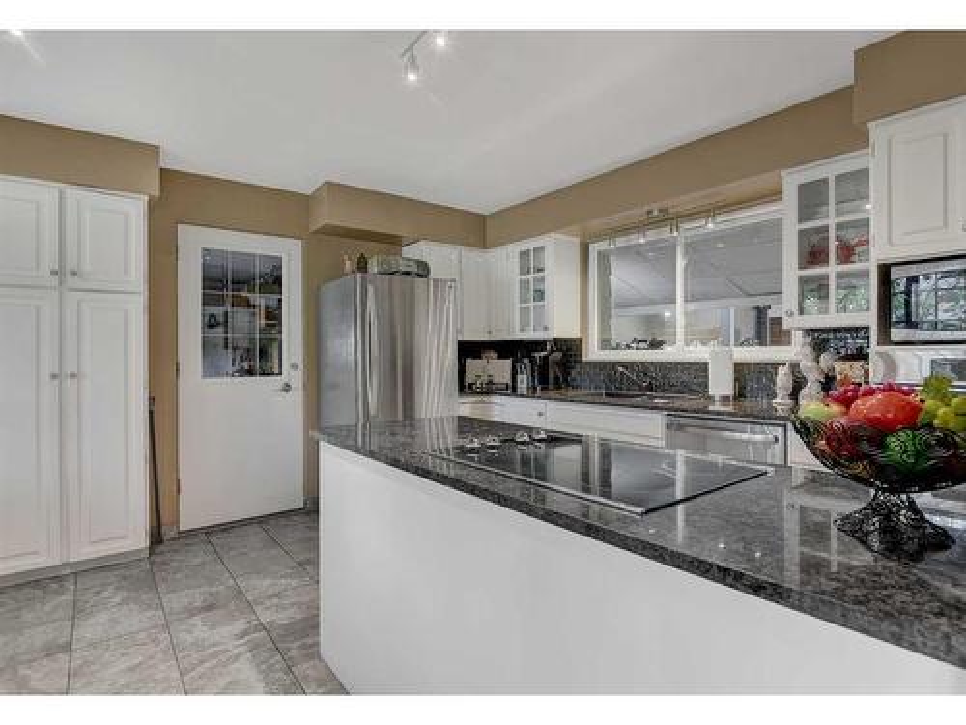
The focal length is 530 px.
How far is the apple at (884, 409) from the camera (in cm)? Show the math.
Endpoints: (853, 402), (919, 419)
Real span ≈ 9.9 cm
Span in pixels = sqrt((919 - 853)^2 + (419 - 402)^2) = 68 px
Distance = focal length * real span / span in pixels = 530 * 9.9 / 68 = 77.2 cm
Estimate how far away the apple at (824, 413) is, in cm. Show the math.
Endpoints: (798, 410), (845, 413)
Real span ≈ 7.6 cm
Span in pixels = sqrt((845 - 798)^2 + (413 - 410)^2) = 47 px
Distance = focal length * real span / span in pixels = 530 * 7.6 / 47 = 85.7 cm
